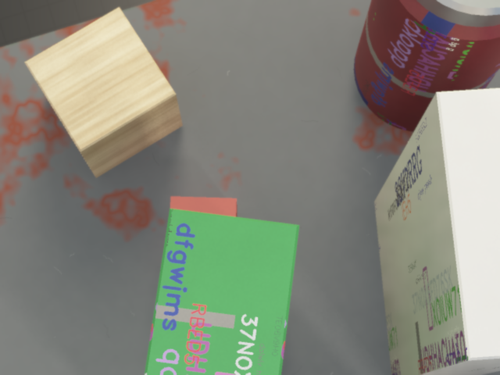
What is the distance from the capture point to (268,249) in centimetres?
32.2

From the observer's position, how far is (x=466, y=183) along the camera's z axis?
33.2 cm

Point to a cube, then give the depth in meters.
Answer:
(107, 91), 0.465 meters

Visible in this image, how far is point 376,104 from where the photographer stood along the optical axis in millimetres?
497

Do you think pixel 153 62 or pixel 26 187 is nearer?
pixel 153 62

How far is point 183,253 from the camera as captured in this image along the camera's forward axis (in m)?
0.32

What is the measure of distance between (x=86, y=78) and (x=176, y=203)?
0.234ft

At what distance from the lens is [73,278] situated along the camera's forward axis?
49.7cm

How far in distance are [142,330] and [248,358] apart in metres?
0.18

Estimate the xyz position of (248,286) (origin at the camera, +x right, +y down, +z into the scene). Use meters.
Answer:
(-0.001, 0.031, 0.319)

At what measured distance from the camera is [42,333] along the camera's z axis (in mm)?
490

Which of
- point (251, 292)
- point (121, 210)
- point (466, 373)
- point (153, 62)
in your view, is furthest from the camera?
point (121, 210)

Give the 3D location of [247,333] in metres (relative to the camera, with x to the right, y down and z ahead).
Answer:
(-0.001, 0.046, 0.316)

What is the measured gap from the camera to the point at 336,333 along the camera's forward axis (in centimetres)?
49.1

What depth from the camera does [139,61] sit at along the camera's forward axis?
46.9 centimetres

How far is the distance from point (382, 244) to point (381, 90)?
2.92 inches

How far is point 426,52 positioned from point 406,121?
3.48 inches

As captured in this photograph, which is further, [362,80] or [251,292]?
[362,80]
